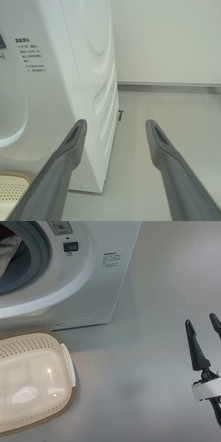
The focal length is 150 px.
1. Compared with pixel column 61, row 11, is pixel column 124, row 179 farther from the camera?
yes
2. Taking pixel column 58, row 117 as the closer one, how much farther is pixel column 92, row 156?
Pixel column 92, row 156 is farther by 9.7 centimeters.
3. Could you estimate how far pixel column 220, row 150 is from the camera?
57.0 centimeters from the camera.
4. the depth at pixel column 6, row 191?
Approximately 44.0 centimeters.
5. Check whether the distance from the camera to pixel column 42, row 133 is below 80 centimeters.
yes
